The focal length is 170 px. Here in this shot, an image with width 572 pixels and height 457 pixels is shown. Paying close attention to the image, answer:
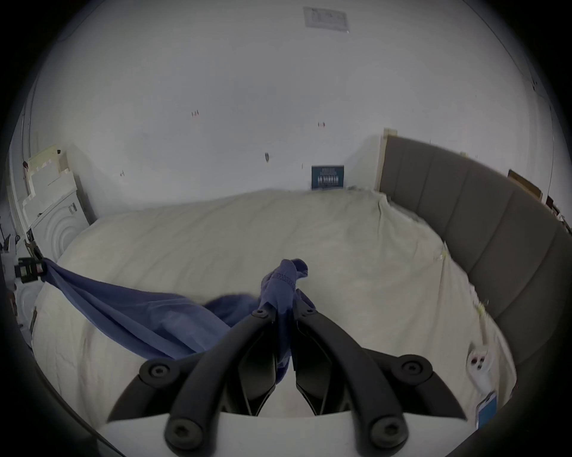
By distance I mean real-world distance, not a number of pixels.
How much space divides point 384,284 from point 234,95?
0.915 metres

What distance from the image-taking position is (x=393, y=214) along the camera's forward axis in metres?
0.530

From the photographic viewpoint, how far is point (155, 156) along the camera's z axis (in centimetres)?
70.5

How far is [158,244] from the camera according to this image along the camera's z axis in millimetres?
493

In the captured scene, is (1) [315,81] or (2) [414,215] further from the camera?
(1) [315,81]

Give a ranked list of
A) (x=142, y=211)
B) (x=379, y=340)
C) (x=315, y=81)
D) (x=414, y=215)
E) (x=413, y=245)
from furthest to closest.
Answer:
(x=142, y=211) > (x=315, y=81) > (x=414, y=215) > (x=413, y=245) > (x=379, y=340)

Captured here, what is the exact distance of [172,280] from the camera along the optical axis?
0.365 m

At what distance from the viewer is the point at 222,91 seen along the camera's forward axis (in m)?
0.580

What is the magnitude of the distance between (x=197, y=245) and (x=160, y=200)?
25.67 inches

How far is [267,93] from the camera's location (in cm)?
60.9

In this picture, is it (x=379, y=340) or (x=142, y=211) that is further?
(x=142, y=211)

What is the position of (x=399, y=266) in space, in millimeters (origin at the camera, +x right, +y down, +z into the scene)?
(278, 93, 352)

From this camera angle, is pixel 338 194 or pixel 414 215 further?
pixel 338 194

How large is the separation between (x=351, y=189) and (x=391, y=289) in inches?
24.05

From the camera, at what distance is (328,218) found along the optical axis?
22.34 inches

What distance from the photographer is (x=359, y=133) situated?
28.37 inches

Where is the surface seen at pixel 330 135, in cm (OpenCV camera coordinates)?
(21.6, -46.1, 73.2)

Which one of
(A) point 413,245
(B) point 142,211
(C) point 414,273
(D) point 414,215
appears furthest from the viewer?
(B) point 142,211

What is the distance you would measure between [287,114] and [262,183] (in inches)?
14.63

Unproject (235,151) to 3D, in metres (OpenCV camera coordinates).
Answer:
(-0.248, -0.382, 0.752)

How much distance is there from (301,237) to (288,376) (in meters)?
0.359

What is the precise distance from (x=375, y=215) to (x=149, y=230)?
0.919 meters

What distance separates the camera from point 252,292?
342mm
